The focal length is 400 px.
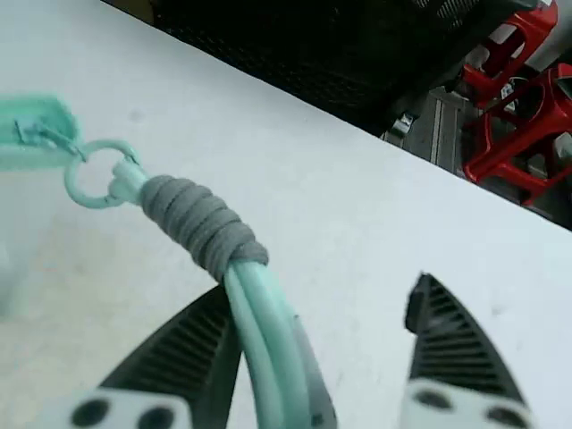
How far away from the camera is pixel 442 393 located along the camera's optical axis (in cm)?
7.9

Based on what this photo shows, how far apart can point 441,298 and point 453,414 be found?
4.5 centimetres

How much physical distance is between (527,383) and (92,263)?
42.7 cm

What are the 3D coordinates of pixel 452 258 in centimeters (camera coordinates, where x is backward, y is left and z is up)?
(-44.9, -17.5, -4.9)

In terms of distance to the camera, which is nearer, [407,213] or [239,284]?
[239,284]

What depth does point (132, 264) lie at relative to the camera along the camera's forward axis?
1.100 ft

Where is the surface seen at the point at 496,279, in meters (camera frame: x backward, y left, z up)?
(-0.456, -0.227, -0.073)

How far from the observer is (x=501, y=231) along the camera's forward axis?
1.610 feet

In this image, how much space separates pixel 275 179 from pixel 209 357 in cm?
33.7

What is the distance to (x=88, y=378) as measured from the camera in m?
0.289

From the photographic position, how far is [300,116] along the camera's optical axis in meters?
0.473

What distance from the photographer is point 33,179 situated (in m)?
0.340

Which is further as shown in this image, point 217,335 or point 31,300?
point 31,300

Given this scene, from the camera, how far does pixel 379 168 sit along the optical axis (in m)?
0.476

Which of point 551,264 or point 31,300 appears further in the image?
point 551,264

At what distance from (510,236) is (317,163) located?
0.255 m

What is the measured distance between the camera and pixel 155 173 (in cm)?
37.9

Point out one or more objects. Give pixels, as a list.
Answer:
- pull cord (201, 227)
- ring (97, 202)
